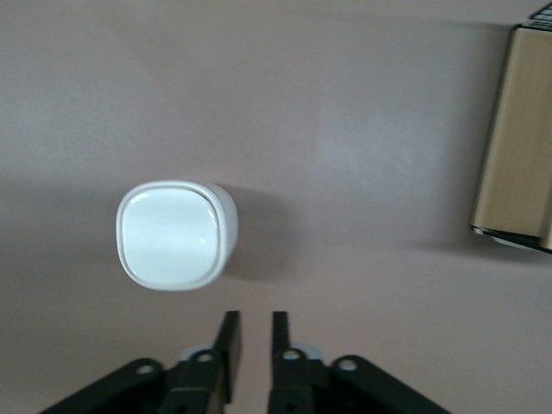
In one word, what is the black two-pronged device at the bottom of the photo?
Gripper
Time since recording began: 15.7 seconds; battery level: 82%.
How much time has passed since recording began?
15.7 seconds
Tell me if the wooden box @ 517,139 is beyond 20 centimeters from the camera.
Yep.
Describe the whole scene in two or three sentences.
A white object with a glossy, rounded-square top sits on a plain greyish-brown surface. Part of a tan, box-like object with dark edges shows at the right, and black mechanical parts with screws reach in from the bottom.
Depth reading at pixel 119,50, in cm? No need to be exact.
49 centimeters.
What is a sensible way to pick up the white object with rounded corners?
Hold its opposite sides
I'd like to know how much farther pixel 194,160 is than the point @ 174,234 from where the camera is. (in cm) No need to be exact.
11 centimeters.
